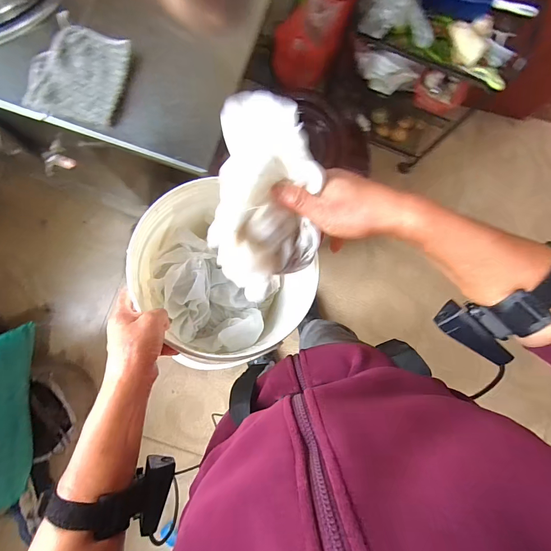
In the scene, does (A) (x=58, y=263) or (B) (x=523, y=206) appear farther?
(B) (x=523, y=206)

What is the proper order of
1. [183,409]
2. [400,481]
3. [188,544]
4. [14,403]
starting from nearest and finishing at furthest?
1. [400,481]
2. [188,544]
3. [14,403]
4. [183,409]

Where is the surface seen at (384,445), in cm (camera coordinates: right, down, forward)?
(6.3, 9.8, 19.1)

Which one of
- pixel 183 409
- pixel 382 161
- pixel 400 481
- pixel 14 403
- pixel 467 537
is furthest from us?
pixel 382 161

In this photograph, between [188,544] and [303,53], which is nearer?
[188,544]

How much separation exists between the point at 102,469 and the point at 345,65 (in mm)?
1182

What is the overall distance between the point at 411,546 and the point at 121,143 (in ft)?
2.10

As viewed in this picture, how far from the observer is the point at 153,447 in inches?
46.56

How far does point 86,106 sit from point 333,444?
2.101ft

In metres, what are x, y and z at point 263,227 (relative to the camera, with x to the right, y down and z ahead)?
(-0.011, -0.044, 0.305)

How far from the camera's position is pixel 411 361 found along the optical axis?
0.41 m

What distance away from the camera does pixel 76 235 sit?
1262 mm

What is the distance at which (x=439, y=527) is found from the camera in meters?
0.13

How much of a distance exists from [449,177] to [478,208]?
0.17 m

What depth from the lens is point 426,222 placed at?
0.28m

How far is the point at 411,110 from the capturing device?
3.773 feet

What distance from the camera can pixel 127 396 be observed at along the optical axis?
1.090 feet

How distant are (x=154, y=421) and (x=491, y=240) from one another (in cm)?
124.0

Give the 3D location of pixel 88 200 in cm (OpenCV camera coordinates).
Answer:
(-71.0, -28.5, 125.5)

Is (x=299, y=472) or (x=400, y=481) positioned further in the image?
(x=299, y=472)

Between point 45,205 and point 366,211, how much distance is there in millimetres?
1325

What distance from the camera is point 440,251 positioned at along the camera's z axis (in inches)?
11.21

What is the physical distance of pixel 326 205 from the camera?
0.979 feet
